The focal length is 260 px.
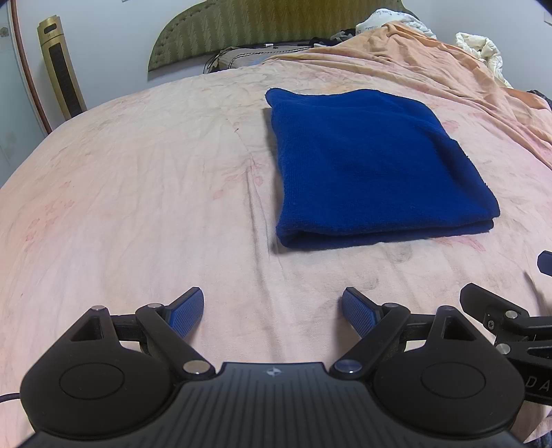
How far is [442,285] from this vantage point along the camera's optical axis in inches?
5.88

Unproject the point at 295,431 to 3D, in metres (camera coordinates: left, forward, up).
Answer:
(-0.004, 0.038, -0.039)

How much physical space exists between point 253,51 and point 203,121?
980 millimetres

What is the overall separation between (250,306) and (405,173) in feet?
0.548

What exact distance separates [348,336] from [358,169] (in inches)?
5.25

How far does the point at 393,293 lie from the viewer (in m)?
0.150

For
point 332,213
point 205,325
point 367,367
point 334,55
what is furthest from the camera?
point 334,55

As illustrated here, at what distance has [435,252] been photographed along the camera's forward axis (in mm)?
167

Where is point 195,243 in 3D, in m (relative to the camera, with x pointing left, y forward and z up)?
(0.060, 0.193, -0.011)

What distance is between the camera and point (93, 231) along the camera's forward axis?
0.699 ft

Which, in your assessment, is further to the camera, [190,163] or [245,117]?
[245,117]

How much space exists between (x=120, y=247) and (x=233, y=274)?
4.29 inches

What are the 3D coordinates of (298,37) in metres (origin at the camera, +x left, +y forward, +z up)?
(-0.155, 1.242, 1.164)

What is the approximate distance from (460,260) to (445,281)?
27 millimetres

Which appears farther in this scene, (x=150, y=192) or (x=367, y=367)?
(x=150, y=192)

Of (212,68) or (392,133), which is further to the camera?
(212,68)

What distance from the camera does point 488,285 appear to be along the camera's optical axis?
5.54 inches

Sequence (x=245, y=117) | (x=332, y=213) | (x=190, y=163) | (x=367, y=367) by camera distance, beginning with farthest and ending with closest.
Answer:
(x=245, y=117), (x=190, y=163), (x=332, y=213), (x=367, y=367)

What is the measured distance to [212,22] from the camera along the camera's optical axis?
3.384ft

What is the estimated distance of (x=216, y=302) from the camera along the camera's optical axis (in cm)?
15.7

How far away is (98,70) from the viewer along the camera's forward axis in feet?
3.190

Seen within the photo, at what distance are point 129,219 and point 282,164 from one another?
152 mm

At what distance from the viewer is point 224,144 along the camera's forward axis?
0.989 feet
